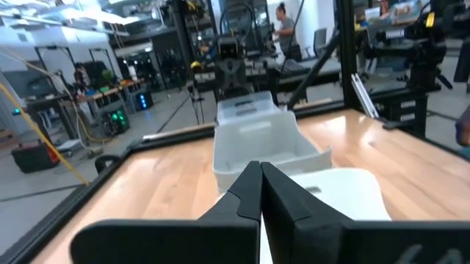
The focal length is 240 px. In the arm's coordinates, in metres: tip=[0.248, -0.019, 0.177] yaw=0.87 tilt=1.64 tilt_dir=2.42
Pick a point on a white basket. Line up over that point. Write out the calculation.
White basket: at (263, 138)
Where the gripper would land: below the picture
Error right in the picture ≈ 0.020 m
Error up in the picture ≈ 0.320 m
Picture right, in the arm's axes = (cos(yaw), sin(yaw)) = (cos(0.87), sin(0.87)) = (0.645, 0.764)
Picture up, in the arm's axes = (-sin(yaw), cos(yaw)) = (-0.764, 0.645)
Move = error right × picture right + error up × picture up = 0.020 × (0.645, 0.764) + 0.320 × (-0.764, 0.645) = (-0.232, 0.222) m
Goal = tip + move = (0.248, -0.019) + (-0.232, 0.222) = (0.016, 0.203) m
Distance to move = √((-0.232)² + 0.222²) = 0.321 m
Lined up before moving (within 0.02 m)? 0.321 ≥ 0.02, so no
